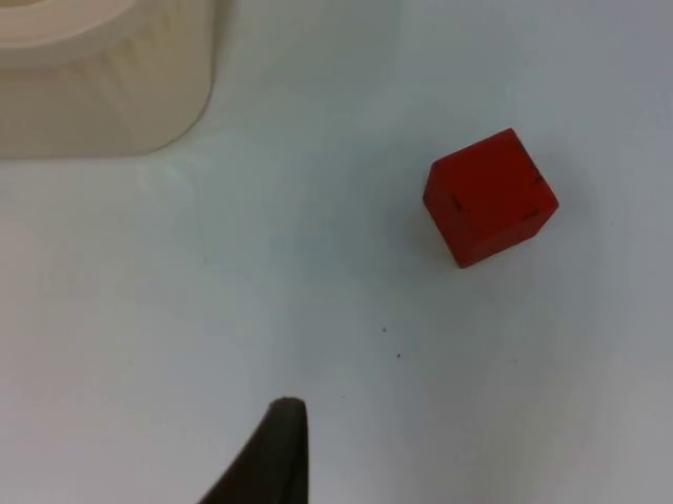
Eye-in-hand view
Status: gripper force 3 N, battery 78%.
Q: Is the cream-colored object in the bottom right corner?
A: No, it's in the top left corner.
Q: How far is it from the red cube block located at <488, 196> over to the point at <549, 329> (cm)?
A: 9.0 cm
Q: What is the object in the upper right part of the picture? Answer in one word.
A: Cube
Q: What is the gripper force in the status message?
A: 3 N
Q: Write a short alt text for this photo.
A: A red cube sits on a pale surface near a cream-colored object with rounded edges.
